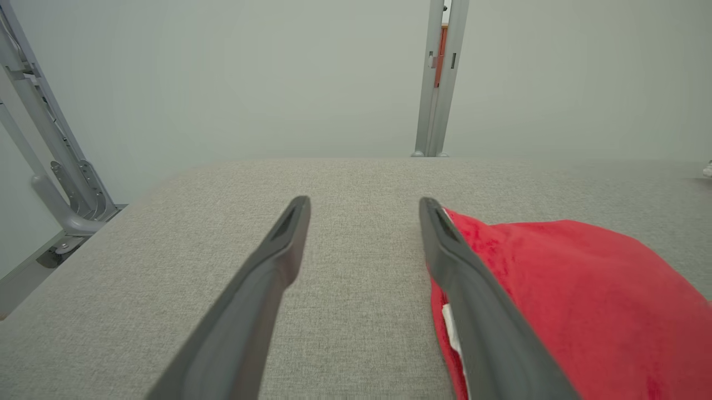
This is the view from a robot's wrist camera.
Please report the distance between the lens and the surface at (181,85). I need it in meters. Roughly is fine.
0.68
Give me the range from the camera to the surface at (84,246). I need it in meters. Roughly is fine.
0.31
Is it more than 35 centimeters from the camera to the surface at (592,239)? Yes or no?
No
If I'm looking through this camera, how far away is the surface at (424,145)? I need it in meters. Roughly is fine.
0.78
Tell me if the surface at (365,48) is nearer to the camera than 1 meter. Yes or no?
Yes
